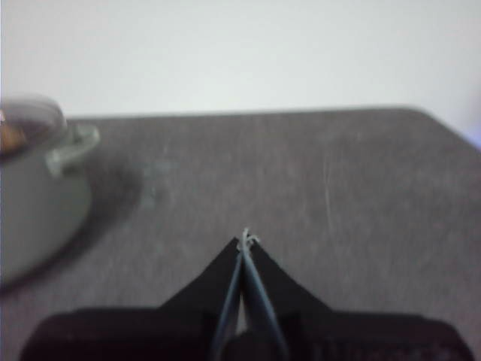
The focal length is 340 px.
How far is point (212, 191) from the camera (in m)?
0.480
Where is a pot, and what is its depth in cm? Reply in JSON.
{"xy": [46, 189], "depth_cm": 31.8}
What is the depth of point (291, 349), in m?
0.064
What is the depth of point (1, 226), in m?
0.287
